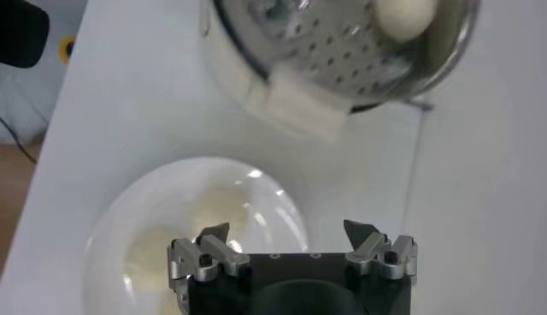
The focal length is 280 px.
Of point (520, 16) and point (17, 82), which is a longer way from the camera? point (17, 82)
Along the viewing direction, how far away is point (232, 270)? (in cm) 14.9
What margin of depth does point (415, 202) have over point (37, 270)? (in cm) 17.8
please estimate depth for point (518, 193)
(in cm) 37.5
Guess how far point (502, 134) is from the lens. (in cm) 41.1
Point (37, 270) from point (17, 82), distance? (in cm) 65.4
